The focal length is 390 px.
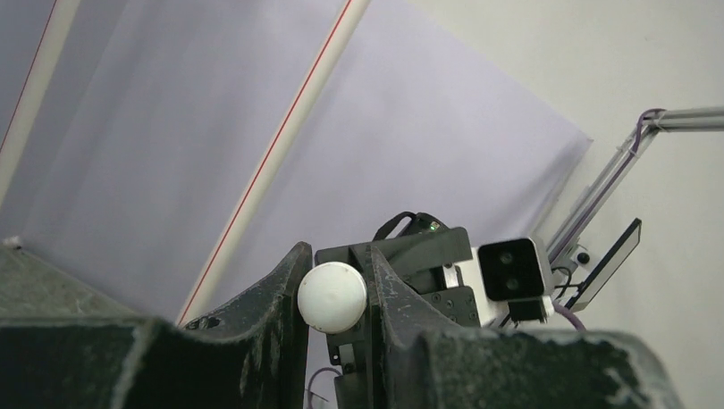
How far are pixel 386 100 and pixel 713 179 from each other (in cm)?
90.6

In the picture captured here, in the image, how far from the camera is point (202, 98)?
80.1cm

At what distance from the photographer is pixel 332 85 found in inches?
32.20

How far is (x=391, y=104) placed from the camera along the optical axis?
0.835m

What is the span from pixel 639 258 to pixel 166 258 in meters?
1.210

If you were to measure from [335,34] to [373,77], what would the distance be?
1.435 ft

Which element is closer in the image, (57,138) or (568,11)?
(57,138)

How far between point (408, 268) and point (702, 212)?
1.201m

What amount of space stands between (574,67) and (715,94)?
357 millimetres

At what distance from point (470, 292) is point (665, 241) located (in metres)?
1.096

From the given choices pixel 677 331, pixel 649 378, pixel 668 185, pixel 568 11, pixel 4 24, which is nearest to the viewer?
pixel 649 378

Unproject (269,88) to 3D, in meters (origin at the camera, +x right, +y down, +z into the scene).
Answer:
(-0.193, -0.241, 0.801)

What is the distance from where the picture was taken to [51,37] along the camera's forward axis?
1.687 ft

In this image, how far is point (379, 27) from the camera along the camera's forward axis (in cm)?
80.7

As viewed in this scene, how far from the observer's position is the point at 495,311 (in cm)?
27.2

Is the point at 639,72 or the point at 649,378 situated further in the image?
the point at 639,72

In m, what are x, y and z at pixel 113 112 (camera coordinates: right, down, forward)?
(-0.526, -0.196, 0.803)

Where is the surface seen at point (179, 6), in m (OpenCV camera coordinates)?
(-0.369, -0.399, 0.768)

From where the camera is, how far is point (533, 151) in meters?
0.885

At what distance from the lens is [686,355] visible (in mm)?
1112

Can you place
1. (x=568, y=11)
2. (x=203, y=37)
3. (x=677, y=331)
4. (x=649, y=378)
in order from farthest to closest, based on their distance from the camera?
1. (x=677, y=331)
2. (x=568, y=11)
3. (x=203, y=37)
4. (x=649, y=378)

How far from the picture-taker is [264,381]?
0.070m

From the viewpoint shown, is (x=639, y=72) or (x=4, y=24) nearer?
(x=4, y=24)
